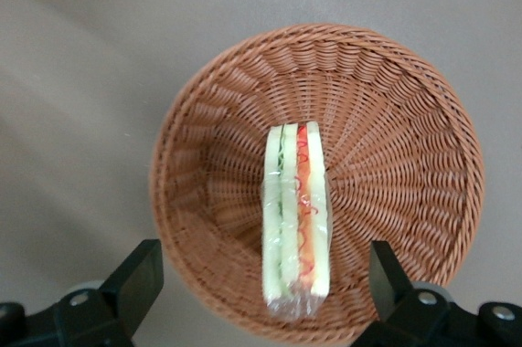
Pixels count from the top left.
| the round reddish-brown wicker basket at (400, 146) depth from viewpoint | 13.7in |
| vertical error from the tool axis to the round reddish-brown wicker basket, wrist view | Up by 0.3in |
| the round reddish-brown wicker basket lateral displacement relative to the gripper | Right by 4.6in |
